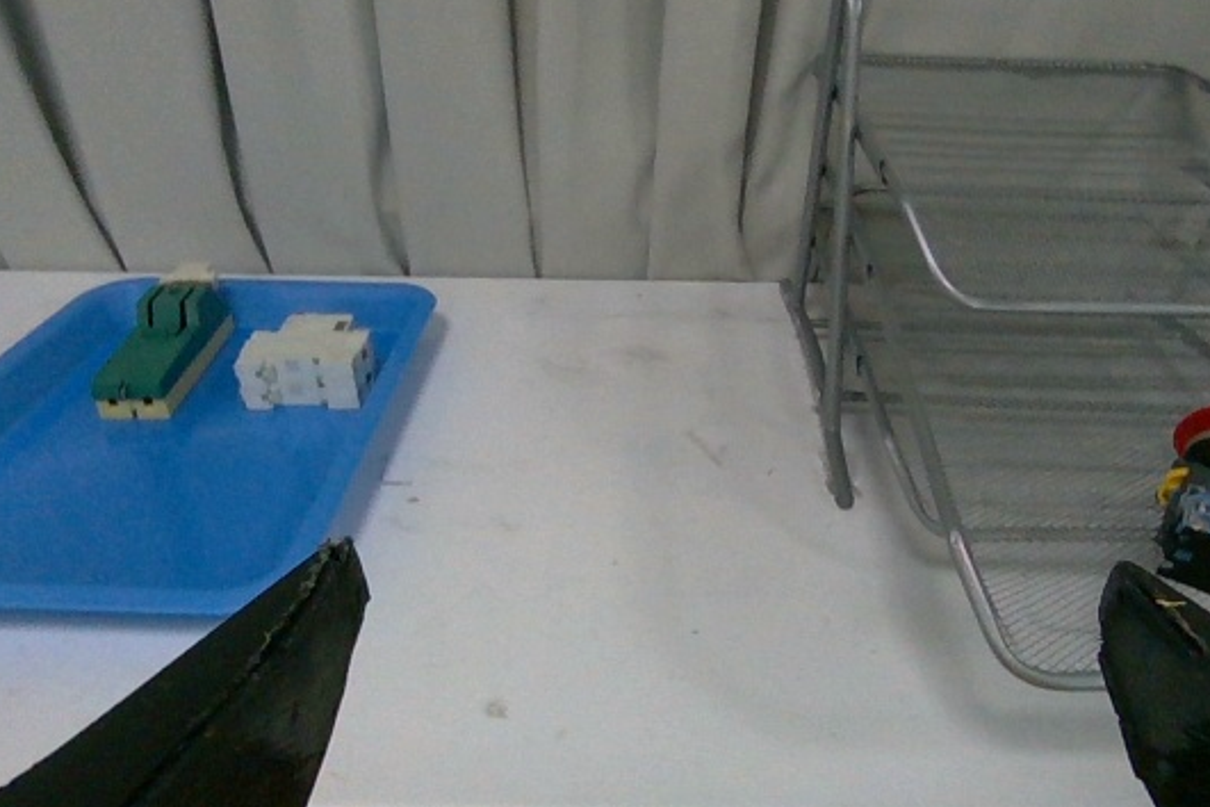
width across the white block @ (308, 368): 81 mm.
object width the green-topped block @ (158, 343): 53 mm.
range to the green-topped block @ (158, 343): 580 mm.
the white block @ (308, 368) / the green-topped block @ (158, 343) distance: 110 mm.
